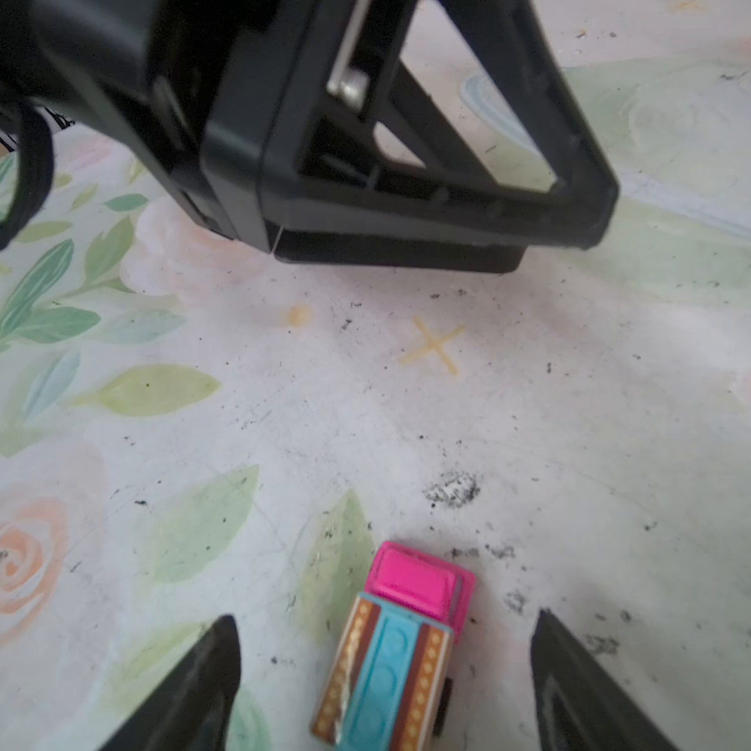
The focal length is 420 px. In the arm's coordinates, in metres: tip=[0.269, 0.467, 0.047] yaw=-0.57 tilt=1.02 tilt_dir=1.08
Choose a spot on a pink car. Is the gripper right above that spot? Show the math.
Pink car: pixel (410, 577)
Where the gripper would land: (381, 639)
Offset right in the image ≈ 0.007 m
Offset up in the image ≈ 0.013 m
Image right, in the arm's axes = (cos(yaw), sin(yaw)) = (cos(-0.57), sin(-0.57)) = (0.842, -0.540)
Image up, in the arm's axes = (-sin(yaw), cos(yaw)) = (0.540, 0.842)
Move = offset right × image right + offset up × image up = 0.007 × (0.842, -0.540) + 0.013 × (0.540, 0.842) = (0.013, 0.007) m
Goal = tip + move = (0.269, 0.467) + (0.013, 0.007) = (0.282, 0.474) m
Distance to move = √(0.013² + 0.007²) = 0.015 m
Lined up (within 0.02 m)? 0.015 < 0.02, so yes
